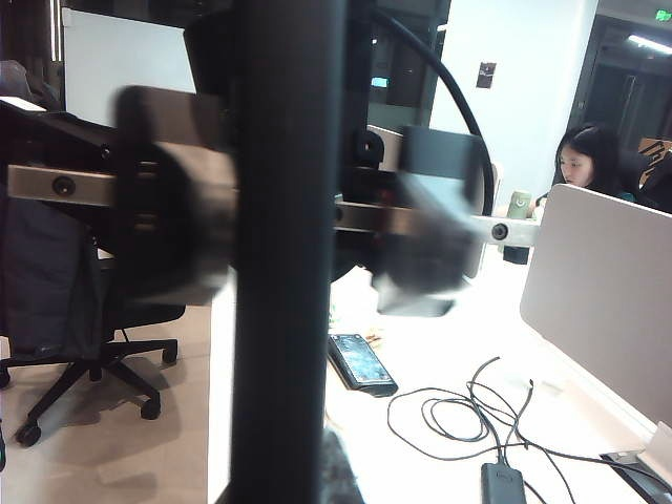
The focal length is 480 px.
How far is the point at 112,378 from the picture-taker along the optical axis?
2011mm

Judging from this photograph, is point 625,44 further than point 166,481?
Yes

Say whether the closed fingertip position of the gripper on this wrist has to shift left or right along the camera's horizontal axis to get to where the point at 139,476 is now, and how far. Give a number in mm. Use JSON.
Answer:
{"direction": "left", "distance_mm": 643}

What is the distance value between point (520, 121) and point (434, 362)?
370.1cm

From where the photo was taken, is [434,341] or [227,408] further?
[434,341]

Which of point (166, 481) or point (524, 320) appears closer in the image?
point (524, 320)

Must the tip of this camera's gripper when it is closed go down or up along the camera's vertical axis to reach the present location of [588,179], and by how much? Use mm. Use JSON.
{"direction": "up", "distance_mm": 313}

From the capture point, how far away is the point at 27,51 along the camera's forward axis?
3.220m

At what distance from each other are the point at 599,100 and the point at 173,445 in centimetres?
503.2

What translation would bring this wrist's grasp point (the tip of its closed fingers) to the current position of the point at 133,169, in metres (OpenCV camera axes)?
(-0.049, -0.060, 0.038)

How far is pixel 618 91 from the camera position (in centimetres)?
488.4

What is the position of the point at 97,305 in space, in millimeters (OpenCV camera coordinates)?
(-800, 178, 1568)

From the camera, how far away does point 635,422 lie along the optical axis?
81.6cm

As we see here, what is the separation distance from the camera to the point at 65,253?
1452 millimetres

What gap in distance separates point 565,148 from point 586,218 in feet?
3.715

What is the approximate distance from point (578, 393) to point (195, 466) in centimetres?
126.3

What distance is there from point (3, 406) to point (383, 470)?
1740mm

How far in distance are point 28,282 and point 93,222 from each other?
1523 mm

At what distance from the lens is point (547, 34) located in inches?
155.06

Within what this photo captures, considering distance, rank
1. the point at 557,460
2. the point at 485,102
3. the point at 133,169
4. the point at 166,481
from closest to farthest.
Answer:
1. the point at 133,169
2. the point at 557,460
3. the point at 166,481
4. the point at 485,102

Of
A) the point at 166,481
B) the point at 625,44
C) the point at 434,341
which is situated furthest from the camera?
the point at 625,44

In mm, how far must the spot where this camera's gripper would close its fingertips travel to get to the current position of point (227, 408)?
659

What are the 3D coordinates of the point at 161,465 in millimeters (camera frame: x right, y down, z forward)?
(-602, 717, 1598)

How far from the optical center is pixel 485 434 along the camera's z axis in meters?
0.736

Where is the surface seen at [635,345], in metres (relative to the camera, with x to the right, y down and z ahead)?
(0.498, 0.162, 0.813)

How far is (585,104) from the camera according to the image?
485.9 cm

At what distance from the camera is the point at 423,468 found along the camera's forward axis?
65.0cm
